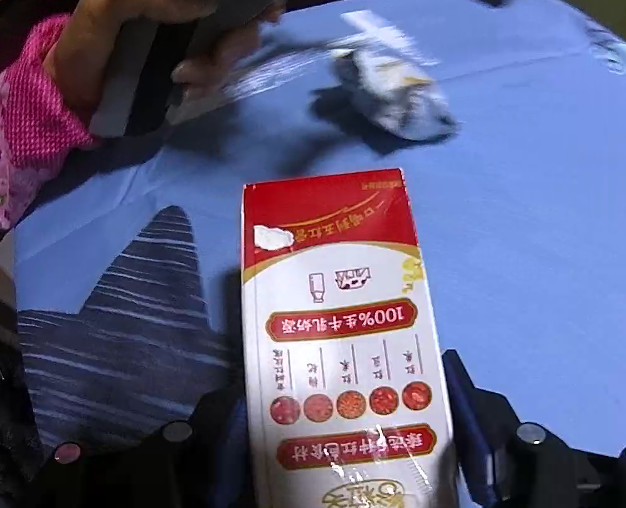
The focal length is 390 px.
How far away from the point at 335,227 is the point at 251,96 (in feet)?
0.592

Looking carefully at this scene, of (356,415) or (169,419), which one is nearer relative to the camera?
(356,415)

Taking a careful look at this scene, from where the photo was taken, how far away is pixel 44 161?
18.3 cm

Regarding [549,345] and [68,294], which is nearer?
[549,345]

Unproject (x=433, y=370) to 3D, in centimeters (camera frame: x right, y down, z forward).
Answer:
(3.0, 2.9, 9.0)

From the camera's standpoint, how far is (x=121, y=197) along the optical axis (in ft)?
0.689

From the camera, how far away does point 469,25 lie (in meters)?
0.304

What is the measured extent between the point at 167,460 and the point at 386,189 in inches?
3.62

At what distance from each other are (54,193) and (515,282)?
0.285 metres

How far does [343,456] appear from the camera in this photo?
0.276ft

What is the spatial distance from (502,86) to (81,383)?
0.329 meters

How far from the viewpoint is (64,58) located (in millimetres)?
143

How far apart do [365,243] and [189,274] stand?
0.105 meters

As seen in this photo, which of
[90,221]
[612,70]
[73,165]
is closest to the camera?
[90,221]

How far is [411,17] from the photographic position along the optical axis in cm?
31.3

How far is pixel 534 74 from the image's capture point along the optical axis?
0.259 meters

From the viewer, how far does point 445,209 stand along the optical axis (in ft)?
0.622

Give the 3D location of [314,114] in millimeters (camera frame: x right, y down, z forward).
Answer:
(0, -89, 234)

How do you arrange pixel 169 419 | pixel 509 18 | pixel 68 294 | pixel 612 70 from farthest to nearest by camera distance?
1. pixel 509 18
2. pixel 612 70
3. pixel 68 294
4. pixel 169 419

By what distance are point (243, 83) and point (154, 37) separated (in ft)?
0.370

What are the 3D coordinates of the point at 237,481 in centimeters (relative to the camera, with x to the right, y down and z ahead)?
(-1.9, 5.2, 7.7)

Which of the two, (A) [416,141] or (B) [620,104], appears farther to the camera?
(B) [620,104]

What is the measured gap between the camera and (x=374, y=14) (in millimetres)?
317
